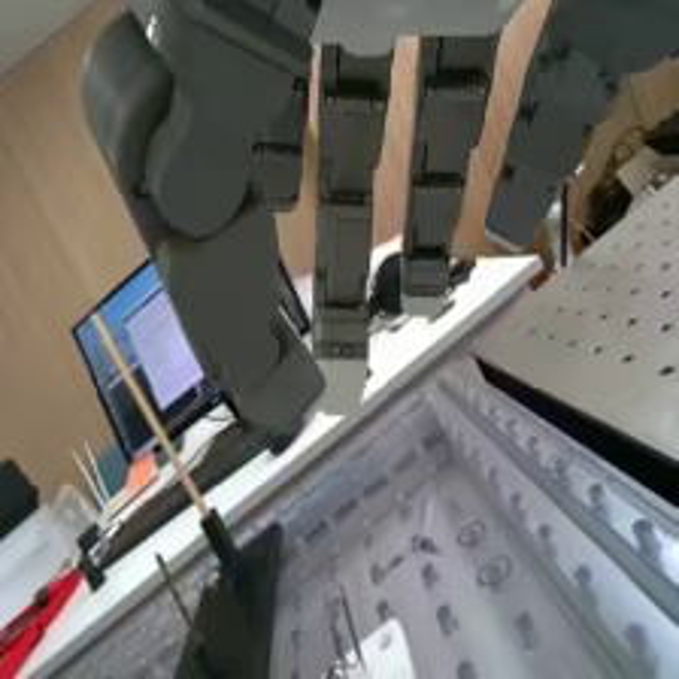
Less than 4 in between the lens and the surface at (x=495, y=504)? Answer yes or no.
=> No
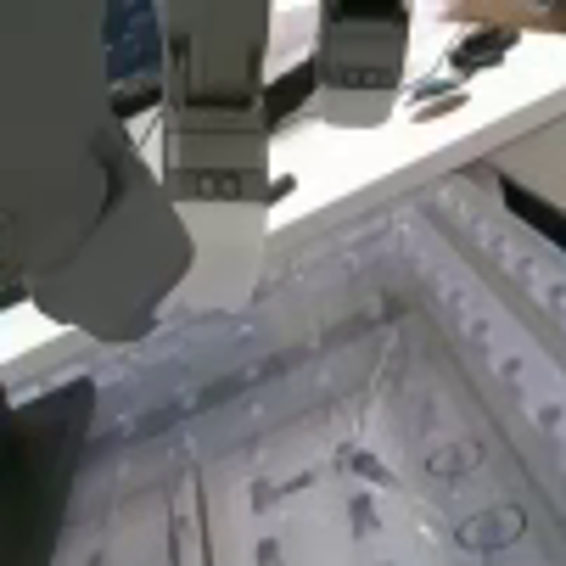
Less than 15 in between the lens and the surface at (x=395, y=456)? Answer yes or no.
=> Yes
